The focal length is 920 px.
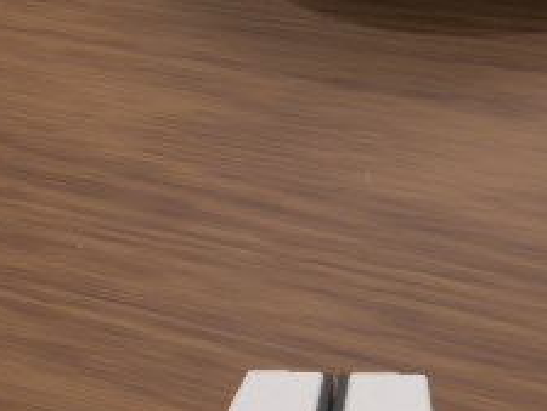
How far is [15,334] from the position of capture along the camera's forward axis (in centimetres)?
25.8

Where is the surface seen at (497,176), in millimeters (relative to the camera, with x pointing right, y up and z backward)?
(60, 8, -243)

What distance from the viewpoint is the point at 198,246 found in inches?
10.11

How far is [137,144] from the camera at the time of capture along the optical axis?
10.96 inches

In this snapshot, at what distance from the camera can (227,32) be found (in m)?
0.290

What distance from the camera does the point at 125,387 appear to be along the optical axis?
0.242 metres

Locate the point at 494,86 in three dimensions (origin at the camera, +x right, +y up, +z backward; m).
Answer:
(0.063, 0.034, -0.257)

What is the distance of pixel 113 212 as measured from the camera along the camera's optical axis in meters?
0.269

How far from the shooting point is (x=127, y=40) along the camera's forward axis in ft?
0.979

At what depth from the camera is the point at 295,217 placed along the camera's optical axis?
0.253 metres

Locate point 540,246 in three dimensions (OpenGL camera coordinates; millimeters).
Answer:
(69, -11, -230)

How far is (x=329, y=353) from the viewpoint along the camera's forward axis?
23.2cm
